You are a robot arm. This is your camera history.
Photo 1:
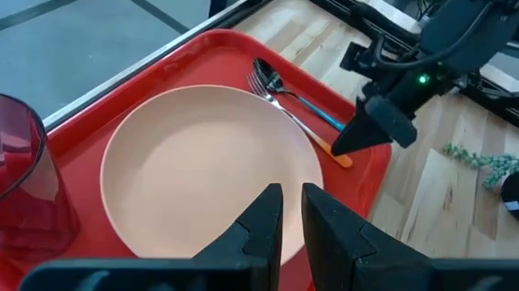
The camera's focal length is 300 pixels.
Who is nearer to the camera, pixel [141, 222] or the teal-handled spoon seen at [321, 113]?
Pixel [141, 222]

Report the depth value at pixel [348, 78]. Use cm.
55.7 centimetres

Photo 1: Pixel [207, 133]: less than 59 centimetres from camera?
Yes

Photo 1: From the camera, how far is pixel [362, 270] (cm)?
5.6 centimetres

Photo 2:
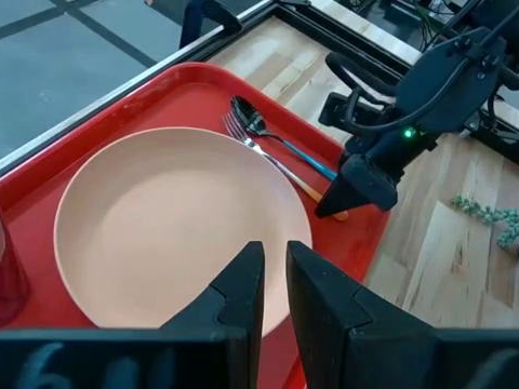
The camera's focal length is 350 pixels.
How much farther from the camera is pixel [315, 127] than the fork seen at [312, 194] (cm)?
8.6 centimetres

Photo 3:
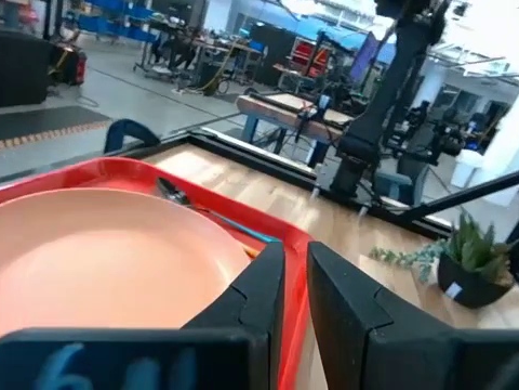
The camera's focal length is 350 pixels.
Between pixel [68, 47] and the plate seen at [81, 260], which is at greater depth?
Pixel [68, 47]

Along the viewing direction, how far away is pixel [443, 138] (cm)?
157.8 centimetres

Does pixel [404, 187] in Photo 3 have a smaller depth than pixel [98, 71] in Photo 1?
No

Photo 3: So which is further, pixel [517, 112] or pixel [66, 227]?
Pixel [517, 112]

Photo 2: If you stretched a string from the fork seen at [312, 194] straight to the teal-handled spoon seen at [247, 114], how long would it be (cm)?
14.0 centimetres

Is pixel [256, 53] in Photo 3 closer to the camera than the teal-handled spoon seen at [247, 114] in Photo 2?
No

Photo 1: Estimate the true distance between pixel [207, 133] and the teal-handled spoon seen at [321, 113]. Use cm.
18.5 centimetres

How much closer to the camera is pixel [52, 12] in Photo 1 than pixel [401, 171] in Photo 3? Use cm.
40.8 centimetres

